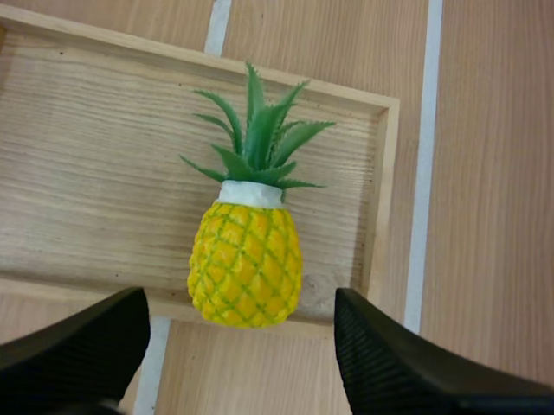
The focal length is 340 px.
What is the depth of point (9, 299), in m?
0.189
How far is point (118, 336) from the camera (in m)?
0.095
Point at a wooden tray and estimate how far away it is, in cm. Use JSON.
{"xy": [102, 207], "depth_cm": 20.1}
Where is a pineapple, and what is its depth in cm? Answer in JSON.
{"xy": [245, 278], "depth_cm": 15.2}
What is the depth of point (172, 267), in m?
0.202
